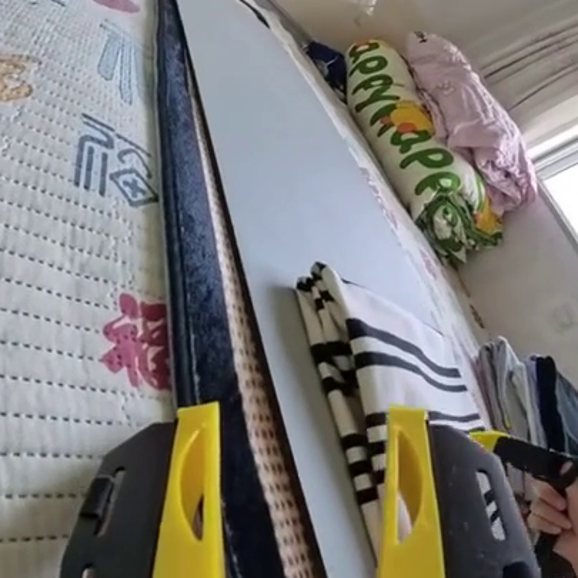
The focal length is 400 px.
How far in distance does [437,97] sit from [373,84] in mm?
296

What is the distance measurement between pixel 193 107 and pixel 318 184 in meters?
0.200

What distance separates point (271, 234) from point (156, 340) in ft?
0.511

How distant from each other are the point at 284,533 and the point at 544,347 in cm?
172.4

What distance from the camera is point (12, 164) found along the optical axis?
0.576 feet

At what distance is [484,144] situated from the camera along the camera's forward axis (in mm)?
1411

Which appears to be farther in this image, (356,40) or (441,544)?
(356,40)

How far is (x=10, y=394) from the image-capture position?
12.1cm

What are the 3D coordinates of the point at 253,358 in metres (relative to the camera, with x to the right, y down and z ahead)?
(-0.021, 0.040, 0.231)

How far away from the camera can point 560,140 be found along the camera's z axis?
1.818m

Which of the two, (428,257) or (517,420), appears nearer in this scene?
(517,420)

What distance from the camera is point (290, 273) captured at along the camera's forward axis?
313 millimetres

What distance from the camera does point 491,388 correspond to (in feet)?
2.795

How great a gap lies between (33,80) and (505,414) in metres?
0.948

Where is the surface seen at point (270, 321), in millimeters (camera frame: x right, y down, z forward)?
(-12, 20, 255)

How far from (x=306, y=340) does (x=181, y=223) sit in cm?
11.4

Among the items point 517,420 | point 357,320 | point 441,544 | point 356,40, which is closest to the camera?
point 441,544

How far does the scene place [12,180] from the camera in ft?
0.563

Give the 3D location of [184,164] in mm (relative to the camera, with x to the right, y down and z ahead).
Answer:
(-75, -93, 290)

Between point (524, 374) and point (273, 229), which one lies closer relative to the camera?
point (273, 229)

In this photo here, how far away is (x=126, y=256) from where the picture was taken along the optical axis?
8.12 inches

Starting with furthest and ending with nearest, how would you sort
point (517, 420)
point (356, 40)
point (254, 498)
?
point (356, 40) > point (517, 420) > point (254, 498)

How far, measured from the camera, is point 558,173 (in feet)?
6.443
